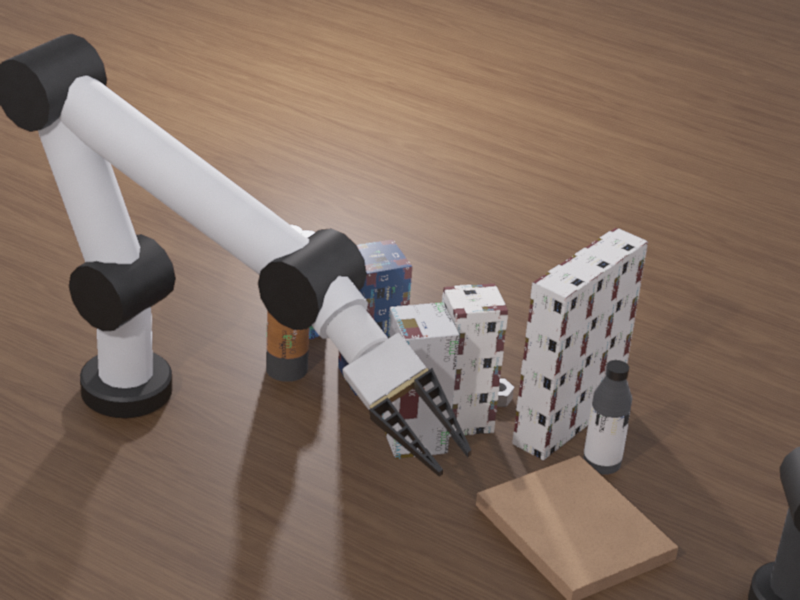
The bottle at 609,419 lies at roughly 2.12 meters from the camera.
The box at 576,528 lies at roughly 2.04 meters from the camera.
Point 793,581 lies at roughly 1.91 meters from the camera.
